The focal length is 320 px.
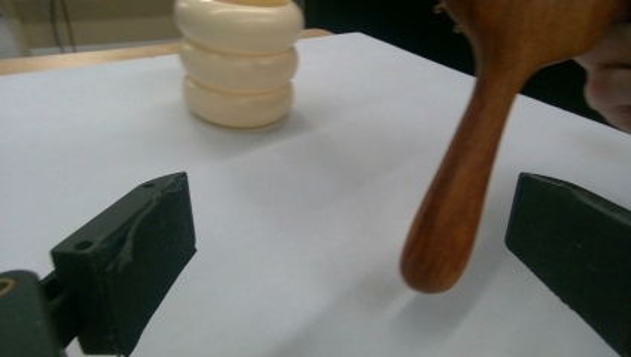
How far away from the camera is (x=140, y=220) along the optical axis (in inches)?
2.67

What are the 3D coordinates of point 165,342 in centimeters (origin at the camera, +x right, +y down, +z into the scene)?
(-6.6, 7.2, 14.1)

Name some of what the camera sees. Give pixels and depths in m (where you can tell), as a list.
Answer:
- cream ribbed ring-shaped holder (240, 67)
- handle (462, 194): 0.131 m

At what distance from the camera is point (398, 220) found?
226 mm

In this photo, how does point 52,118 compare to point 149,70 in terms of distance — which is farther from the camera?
point 149,70

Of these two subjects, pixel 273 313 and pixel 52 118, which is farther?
pixel 52 118

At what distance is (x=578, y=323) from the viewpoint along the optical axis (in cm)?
18.1

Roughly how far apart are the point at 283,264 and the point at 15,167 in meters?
0.190

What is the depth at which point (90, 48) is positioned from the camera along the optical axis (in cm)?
128.0

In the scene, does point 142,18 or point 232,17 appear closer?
point 232,17

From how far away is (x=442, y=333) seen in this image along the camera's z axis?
0.164 metres

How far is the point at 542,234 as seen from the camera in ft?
0.270

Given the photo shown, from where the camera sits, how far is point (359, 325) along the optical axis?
162mm

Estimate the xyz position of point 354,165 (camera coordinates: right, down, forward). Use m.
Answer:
(0.033, -0.011, 0.271)

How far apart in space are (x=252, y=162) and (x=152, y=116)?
10.8 cm

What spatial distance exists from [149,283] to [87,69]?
0.365m

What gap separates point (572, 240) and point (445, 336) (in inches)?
4.36

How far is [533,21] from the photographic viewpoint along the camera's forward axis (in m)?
0.117
